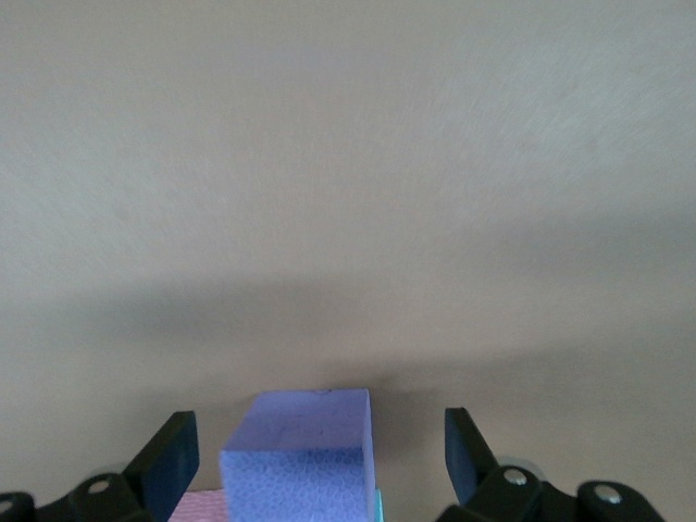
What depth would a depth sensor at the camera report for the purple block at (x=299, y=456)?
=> approximately 150 mm
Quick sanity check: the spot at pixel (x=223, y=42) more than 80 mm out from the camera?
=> yes
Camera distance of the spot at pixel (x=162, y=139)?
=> approximately 207 mm
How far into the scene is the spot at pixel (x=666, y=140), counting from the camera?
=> approximately 193 mm
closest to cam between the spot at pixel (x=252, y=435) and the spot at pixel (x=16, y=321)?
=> the spot at pixel (x=252, y=435)
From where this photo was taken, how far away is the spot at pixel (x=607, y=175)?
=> approximately 196 mm
